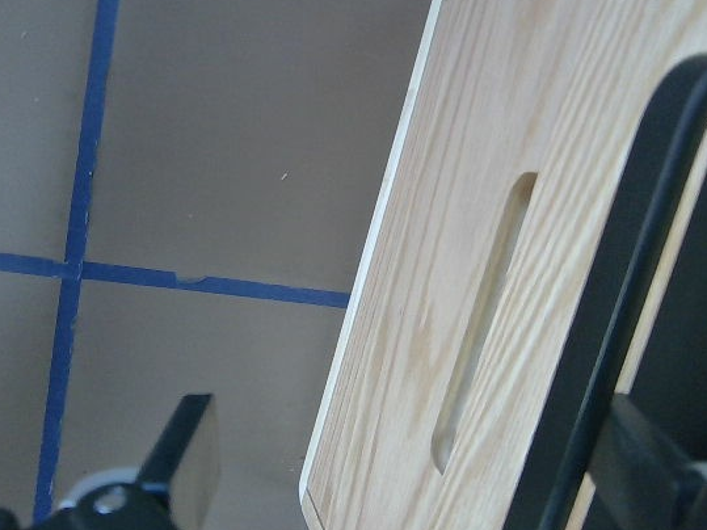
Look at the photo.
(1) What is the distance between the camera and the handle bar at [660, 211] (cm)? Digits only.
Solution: 11.9
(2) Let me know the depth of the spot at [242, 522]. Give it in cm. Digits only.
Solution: 40.0
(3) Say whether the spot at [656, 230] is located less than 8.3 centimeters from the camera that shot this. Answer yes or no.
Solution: no
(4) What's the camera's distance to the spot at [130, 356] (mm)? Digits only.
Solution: 356
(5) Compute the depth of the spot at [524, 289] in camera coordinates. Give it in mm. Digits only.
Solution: 213
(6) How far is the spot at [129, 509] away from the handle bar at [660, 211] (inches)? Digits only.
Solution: 4.3
